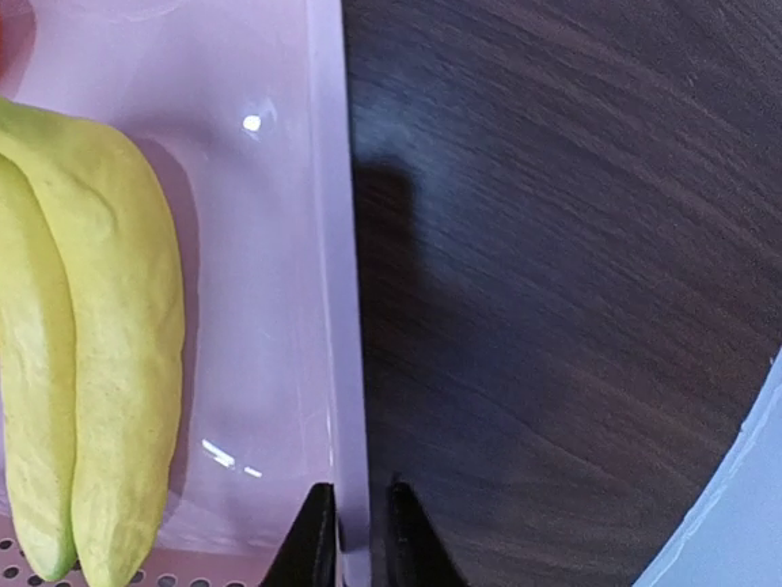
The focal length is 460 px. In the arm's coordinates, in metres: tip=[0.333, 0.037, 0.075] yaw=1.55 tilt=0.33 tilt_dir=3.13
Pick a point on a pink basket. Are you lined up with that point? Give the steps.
Pink basket: pixel (192, 42)
Spot straight below the gripper: (361, 504)
Gap right in the picture ≈ -0.054 m
Gap up in the picture ≈ 0.123 m
Picture right, in the arm's axes = (cos(yaw), sin(yaw)) = (cos(1.55), sin(1.55)) = (0.021, 1.000)
Picture up, in the arm's axes = (-sin(yaw), cos(yaw)) = (-1.000, 0.021)
Move = gap right * picture right + gap up * picture up = -0.054 * (0.021, 1.000) + 0.123 * (-1.000, 0.021) = (-0.124, -0.051) m
Goal = tip + move = (0.333, 0.037) + (-0.124, -0.051) = (0.209, -0.014) m
Length of the move = sqrt((-0.124)^2 + (-0.051)^2) = 0.134 m
Lined up (within 0.02 m)? 0.134 >= 0.02, so no
